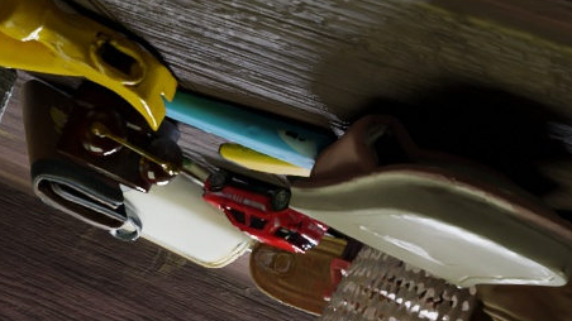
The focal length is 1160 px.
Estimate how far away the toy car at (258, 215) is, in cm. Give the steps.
Edge pixels: (209, 174), (317, 245)
Real size ≈ 10.6 cm
Size in pixels = sqrt((317 - 209)^2 + (245 - 174)^2) = 129 px
Distance from the camera = focal length * real size / size in pixels = 1160 * 10.6 / 129 = 95.3 cm
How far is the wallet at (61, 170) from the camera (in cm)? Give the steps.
Edge pixels: (27, 81), (112, 232)
Real size ≈ 13.6 cm
Size in pixels = sqrt((112 - 27)^2 + (232 - 81)^2) = 173 px
Distance from the camera = focal length * real size / size in pixels = 1160 * 13.6 / 173 = 91.2 cm
